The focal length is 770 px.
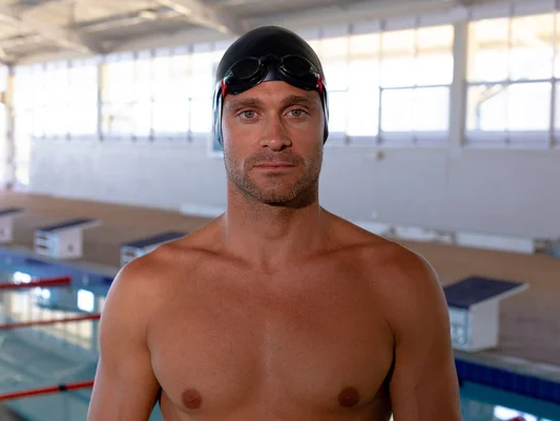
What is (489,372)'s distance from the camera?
594 centimetres

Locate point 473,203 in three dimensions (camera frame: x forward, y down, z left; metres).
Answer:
(13.47, -0.12, -3.41)

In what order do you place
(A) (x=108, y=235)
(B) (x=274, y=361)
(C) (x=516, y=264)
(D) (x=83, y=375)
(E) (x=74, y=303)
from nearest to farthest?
(B) (x=274, y=361) < (D) (x=83, y=375) < (E) (x=74, y=303) < (C) (x=516, y=264) < (A) (x=108, y=235)

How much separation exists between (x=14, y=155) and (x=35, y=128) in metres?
1.98

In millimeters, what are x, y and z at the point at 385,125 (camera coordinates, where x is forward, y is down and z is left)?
(15081, -1668, -2073)

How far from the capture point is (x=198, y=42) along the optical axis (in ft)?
62.5

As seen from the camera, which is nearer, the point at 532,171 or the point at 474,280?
the point at 474,280

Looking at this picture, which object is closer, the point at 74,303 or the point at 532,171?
the point at 74,303

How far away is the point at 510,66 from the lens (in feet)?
42.7

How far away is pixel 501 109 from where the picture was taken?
520 inches

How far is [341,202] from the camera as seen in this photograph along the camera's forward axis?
15.8m

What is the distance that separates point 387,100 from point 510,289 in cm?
904

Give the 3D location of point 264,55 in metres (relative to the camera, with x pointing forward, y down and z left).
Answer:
(1.49, -0.30, 0.03)

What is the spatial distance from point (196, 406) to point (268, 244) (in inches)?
14.1

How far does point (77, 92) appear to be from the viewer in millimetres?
23863

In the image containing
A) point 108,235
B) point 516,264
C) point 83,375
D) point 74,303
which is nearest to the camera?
point 83,375

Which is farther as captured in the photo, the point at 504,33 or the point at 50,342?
the point at 504,33

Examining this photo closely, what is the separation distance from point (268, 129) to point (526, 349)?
5529 millimetres

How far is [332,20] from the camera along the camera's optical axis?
15911mm

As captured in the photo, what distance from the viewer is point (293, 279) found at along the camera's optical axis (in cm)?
159

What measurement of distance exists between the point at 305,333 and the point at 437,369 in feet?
0.90

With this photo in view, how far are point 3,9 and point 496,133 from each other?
11833 millimetres

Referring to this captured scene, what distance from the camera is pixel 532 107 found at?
1279 centimetres
